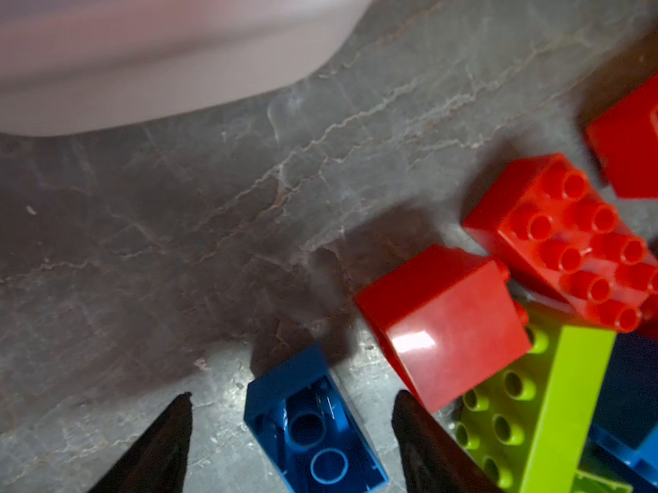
**Which side of the small blue plastic brick at (297, 417) is the lime six-stud brick at (527, 411) on, left or right?**
right

**A gripper sweeps horizontally across the image from the right edge to the left edge. Which does it pass first, the small blue plastic brick at (297, 417) or the lime six-stud brick at (527, 411)?**
the lime six-stud brick

